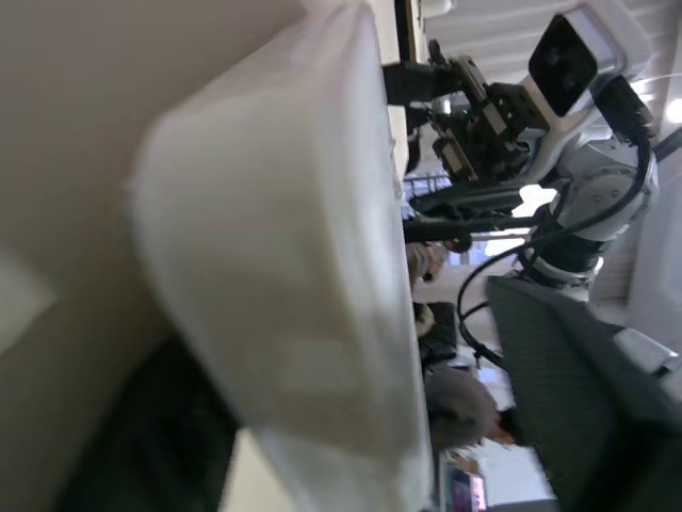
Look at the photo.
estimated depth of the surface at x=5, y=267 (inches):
2.0
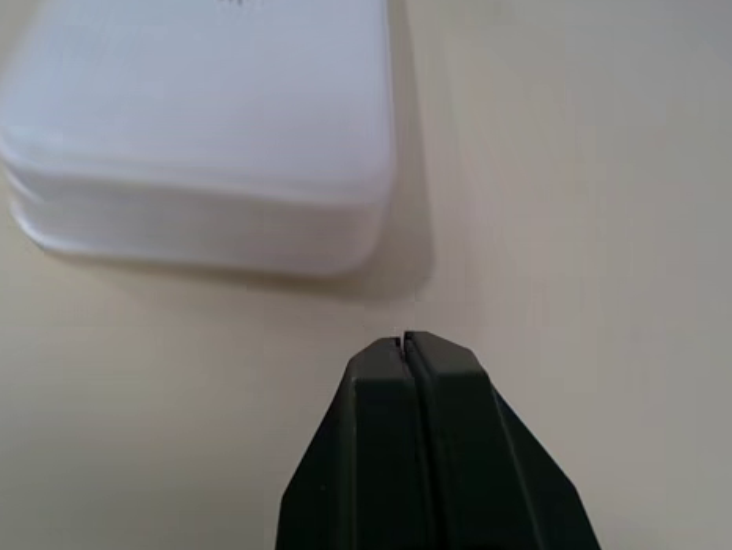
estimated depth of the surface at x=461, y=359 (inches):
3.1
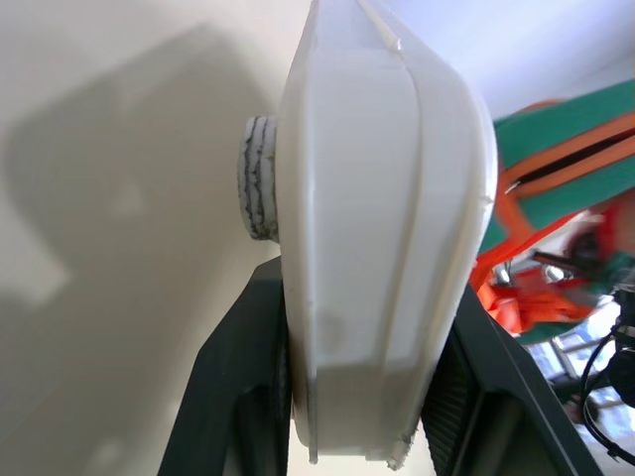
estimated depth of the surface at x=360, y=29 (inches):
2.8
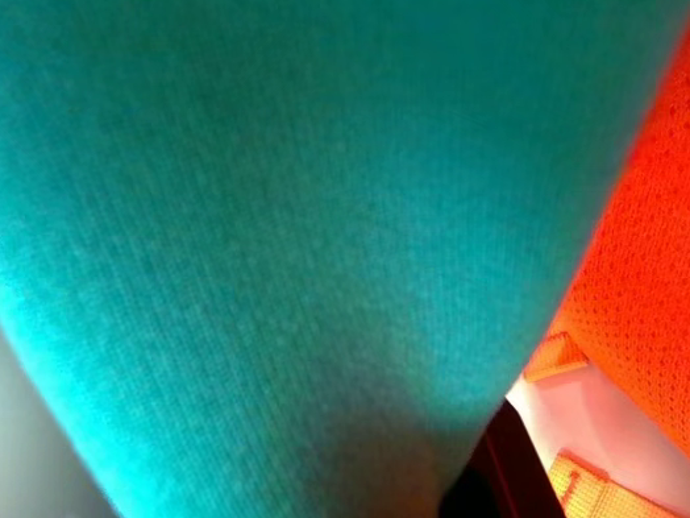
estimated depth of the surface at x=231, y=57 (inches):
1.9
